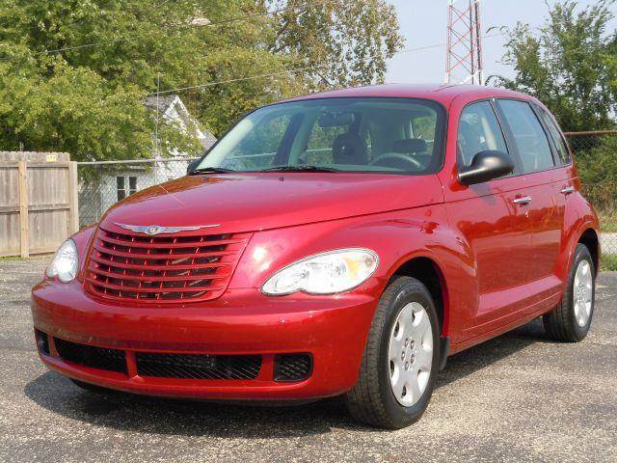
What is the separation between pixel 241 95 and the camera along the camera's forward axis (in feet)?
146

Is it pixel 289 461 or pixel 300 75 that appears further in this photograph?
pixel 300 75

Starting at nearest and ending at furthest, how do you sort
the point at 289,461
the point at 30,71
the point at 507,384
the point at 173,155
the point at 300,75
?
the point at 289,461 < the point at 507,384 < the point at 30,71 < the point at 173,155 < the point at 300,75

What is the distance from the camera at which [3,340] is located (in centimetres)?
727

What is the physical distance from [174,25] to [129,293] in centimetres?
2760

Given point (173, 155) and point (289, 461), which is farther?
point (173, 155)

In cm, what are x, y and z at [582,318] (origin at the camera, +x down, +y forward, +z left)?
(66, 728, -207)

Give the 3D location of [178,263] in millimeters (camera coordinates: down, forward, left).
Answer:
(146, 4367, 586)

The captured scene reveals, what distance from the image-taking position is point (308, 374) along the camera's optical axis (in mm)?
4309

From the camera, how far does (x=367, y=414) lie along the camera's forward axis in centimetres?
457

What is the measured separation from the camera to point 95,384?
4.64m

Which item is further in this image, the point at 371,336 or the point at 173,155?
the point at 173,155

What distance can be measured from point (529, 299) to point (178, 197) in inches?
98.7

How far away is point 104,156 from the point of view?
26.8 m

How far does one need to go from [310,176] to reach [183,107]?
31.1 m

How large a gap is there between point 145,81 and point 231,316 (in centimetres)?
2500

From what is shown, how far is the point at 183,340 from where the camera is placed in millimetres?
4223

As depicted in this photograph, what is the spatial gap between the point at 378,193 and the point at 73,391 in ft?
7.10

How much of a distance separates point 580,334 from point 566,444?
2861mm

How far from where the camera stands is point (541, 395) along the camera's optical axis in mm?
5461

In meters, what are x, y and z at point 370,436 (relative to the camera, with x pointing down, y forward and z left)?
(0.97, 4.59, -0.30)

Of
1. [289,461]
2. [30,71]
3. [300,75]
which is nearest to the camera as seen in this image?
[289,461]

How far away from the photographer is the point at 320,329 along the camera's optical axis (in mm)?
4207
